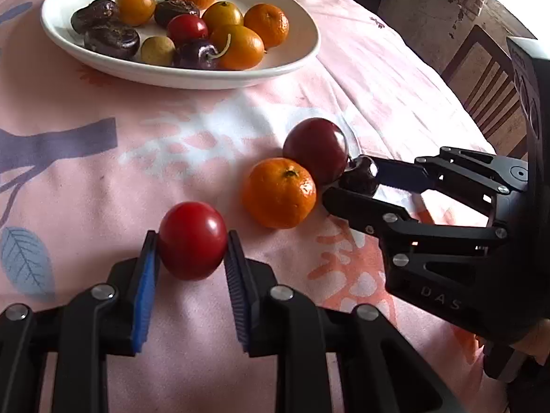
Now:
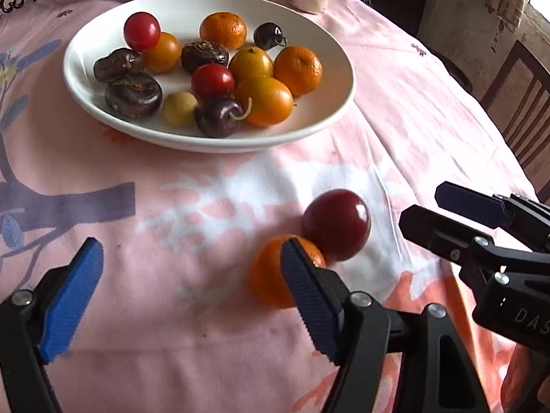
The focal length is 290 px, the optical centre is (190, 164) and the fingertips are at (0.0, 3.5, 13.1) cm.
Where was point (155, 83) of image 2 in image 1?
[133, 30]
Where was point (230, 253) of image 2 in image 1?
[215, 180]
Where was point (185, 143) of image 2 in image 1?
[169, 74]
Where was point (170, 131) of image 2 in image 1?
[152, 65]
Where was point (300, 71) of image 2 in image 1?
[269, 24]
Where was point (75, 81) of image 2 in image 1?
[53, 28]
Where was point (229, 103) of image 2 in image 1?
[206, 44]
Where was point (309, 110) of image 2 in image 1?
[278, 59]
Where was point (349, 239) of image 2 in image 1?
[330, 161]
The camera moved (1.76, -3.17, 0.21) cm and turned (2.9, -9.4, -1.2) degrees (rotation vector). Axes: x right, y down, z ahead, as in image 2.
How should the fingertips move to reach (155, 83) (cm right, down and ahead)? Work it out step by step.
In image 1: (133, 30)
Lens distortion: too large to triangulate
Depth by eye ≈ 20.2 cm
Right of the camera ≈ -2.5 cm
Down from the camera ≈ -5.8 cm
From the fingertips = (right, down, depth) - fingertips = (-2.5, -5.8, 20.2) - (0.0, 3.5, 13.1) = (-2.5, -9.3, 7.1) cm
Between the fingers? no
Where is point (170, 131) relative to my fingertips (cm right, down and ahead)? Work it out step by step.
In image 1: (152, 65)
Lens distortion: small
Corrected for the turn = (152, 65) rotated by (-2.9, 9.4, 1.2) degrees = (202, 82)
Parallax in y = 82 - 131 = -49 px
Pixels from centre = 82 - 164 = -82 px
Depth = (focal length · move down - pixels from centre · move ahead) / parallax = (290 · (-3.17) - (-82) · 0.21) / (-49) = (-919.3 - (-17.22)) / (-49) = -902.08 / (-49) = 18.4 cm
Right of the camera = (x - centre x) · depth / focal length = (170 - 190) · 18.4 / 290 = -1.3 cm
Down from the camera = (y - centre y) · depth / focal length = (131 - 164) · 18.4 / 290 = -2.1 cm
From the fingertips = (right, down, depth) - fingertips = (-1.3, -2.1, 18.4) - (0.0, 3.5, 13.1) = (-1.3, -5.6, 5.3) cm
Between the fingers? no
